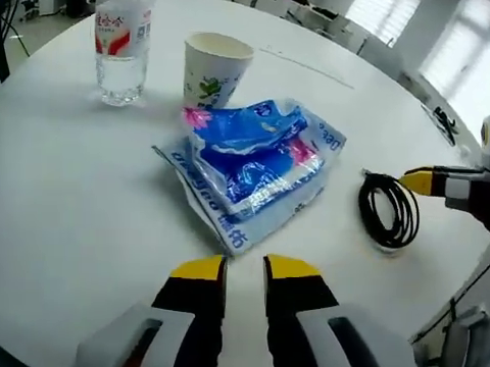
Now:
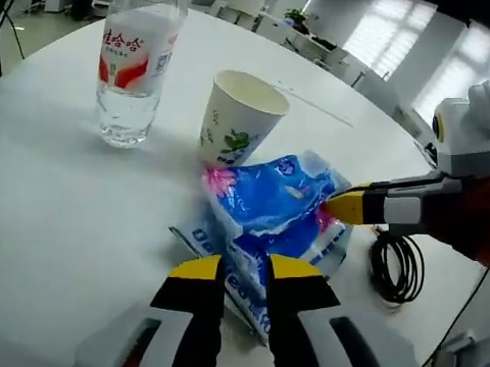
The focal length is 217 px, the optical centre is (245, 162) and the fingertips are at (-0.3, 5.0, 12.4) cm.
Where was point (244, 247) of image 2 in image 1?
[215, 165]
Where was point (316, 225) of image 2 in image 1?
[291, 158]
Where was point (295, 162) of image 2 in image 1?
[272, 106]
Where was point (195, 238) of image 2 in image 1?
[174, 158]
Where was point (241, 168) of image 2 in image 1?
[219, 110]
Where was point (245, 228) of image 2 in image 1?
[207, 142]
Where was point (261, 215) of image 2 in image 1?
[230, 139]
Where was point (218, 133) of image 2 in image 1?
[194, 81]
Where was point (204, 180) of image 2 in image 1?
[181, 116]
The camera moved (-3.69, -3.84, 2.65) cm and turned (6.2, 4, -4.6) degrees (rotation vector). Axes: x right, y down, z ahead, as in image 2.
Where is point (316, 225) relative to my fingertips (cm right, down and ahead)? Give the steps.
In image 1: (291, 158)
Lens distortion: too large to triangulate
Estimated depth: about 19.3 cm
Right of the camera: about 6.9 cm
Down from the camera: about 6.1 cm
From the fingertips = (right, down, depth) - fingertips = (6.9, 6.1, 19.3) - (-0.3, 5.0, 12.4) = (7.2, 1.1, 6.9) cm
Between the fingers? no
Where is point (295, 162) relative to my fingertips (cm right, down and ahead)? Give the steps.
In image 1: (272, 106)
Lens distortion: small
Corrected for the turn = (272, 106) rotated by (-6.2, -4, 4.6) degrees = (260, 132)
Shift in x = 260 - 295 = -35 px
Pixels from centre = 260 - 245 = 15 px
Depth = (focal length * move right - pixels from centre * move ahead) / shift = (217 * (-3.69) - 15 * 2.65) / (-35) = (-800.73 - 39.75) / (-35) = -840.48 / (-35) = 24.0 cm
Right of the camera: about 5.7 cm
Down from the camera: about 0.0 cm
From the fingertips = (right, down, depth) - fingertips = (5.7, 0.0, 24.0) - (-0.3, 5.0, 12.4) = (6.0, -5.0, 11.6) cm
Between the fingers? no
